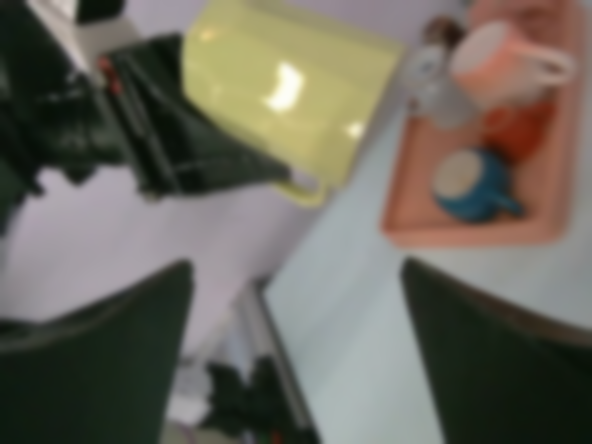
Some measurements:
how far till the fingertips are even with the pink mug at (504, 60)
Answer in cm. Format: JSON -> {"answer_cm": 31.6}
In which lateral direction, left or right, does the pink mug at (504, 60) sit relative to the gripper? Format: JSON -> {"answer": "right"}
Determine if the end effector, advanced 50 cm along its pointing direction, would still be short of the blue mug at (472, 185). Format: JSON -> {"answer": false}
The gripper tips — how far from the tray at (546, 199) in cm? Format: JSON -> {"answer_cm": 35.4}
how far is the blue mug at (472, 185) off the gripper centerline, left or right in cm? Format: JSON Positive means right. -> {"right_cm": 20.1}
